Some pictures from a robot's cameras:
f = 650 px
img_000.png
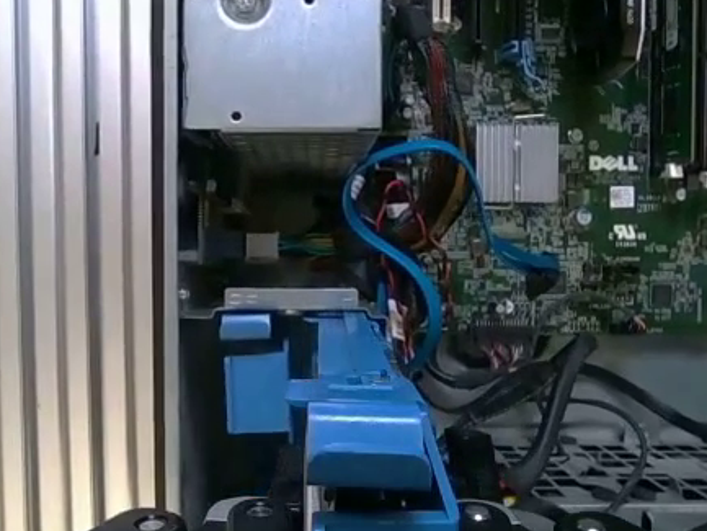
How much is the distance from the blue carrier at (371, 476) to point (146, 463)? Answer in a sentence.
The distance from the blue carrier at (371, 476) to point (146, 463) is 29.9 cm.
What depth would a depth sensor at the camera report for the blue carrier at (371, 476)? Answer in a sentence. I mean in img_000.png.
From the look of it, the blue carrier at (371, 476) is 10.1 cm from the camera.
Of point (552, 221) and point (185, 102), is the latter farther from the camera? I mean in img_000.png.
no
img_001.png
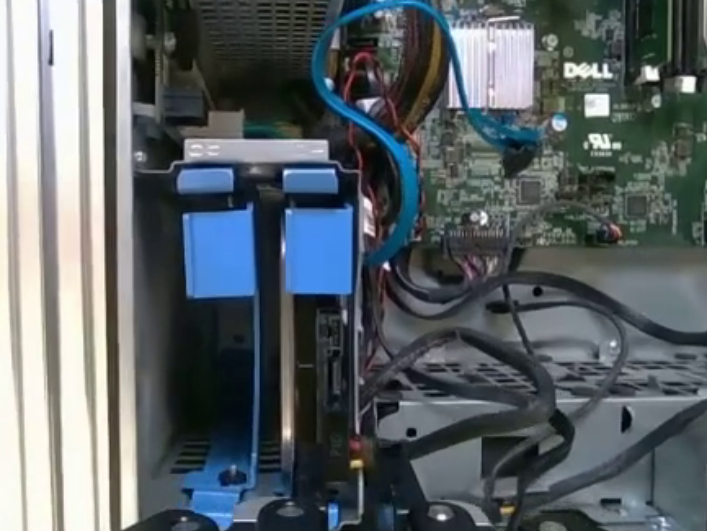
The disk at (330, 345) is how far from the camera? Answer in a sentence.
From where the picture was taken, the disk at (330, 345) is about 20.5 cm away.
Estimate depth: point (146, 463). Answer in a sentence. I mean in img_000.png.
Looking through the camera, point (146, 463) is about 36.2 cm away.
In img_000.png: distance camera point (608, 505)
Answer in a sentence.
The depth at point (608, 505) is 28.1 cm.
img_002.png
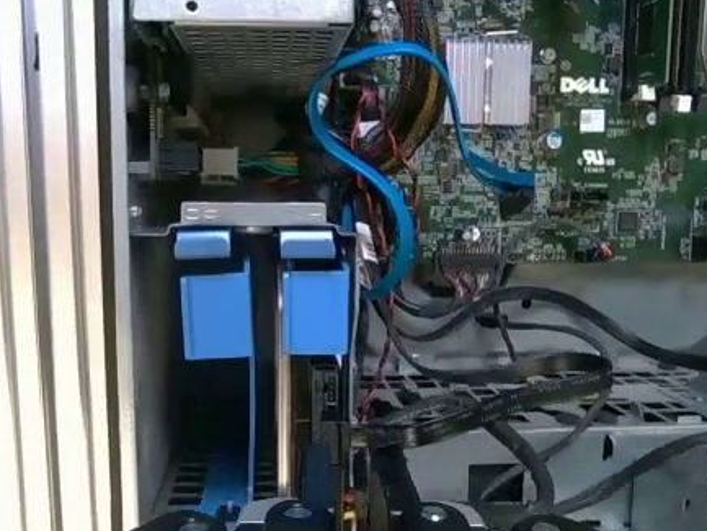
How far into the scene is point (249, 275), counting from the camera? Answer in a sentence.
Point (249, 275) sits 19.9 cm from the camera.
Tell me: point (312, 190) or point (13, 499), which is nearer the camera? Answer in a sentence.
Depth-wise, of point (312, 190) and point (13, 499), the nearer is point (312, 190).
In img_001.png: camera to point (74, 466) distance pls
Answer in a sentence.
Along the camera's viewing axis, point (74, 466) is 33.9 cm out.
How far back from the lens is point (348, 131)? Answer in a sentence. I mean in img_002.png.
From where the picture was taken, point (348, 131) is about 29.5 cm away.
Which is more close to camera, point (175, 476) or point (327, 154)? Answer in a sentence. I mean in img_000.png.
Between point (327, 154) and point (175, 476), the nearer to the camera turns out to be point (175, 476).
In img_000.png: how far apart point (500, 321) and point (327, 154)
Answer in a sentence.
The distance from point (500, 321) to point (327, 154) is 15.6 cm.
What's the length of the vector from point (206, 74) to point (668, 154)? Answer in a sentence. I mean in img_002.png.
In the real scene, point (206, 74) and point (668, 154) are separated by 25.2 cm, point to point.
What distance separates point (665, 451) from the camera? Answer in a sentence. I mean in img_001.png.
Along the camera's viewing axis, point (665, 451) is 26.7 cm out.
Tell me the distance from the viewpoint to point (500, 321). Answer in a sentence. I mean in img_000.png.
Looking through the camera, point (500, 321) is about 35.6 cm away.
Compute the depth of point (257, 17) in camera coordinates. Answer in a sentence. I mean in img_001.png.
Along the camera's viewing axis, point (257, 17) is 23.0 cm out.
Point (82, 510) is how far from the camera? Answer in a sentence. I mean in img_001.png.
The picture puts point (82, 510) at a depth of 34.0 cm.
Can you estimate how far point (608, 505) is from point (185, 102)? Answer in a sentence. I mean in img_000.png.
Measured point to point, point (185, 102) and point (608, 505) are 23.6 cm apart.
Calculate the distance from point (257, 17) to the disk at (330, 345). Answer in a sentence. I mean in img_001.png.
A straight line from point (257, 17) to the disk at (330, 345) would be 12.0 cm long.
